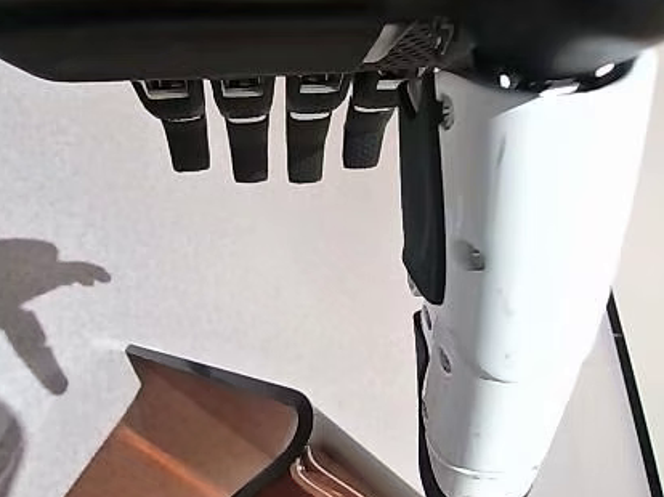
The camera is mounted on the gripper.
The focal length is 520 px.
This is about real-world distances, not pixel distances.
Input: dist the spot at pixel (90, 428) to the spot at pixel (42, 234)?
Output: about 0.218 meters
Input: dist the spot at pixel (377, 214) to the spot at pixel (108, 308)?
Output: about 0.525 meters
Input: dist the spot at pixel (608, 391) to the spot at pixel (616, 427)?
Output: about 0.091 meters
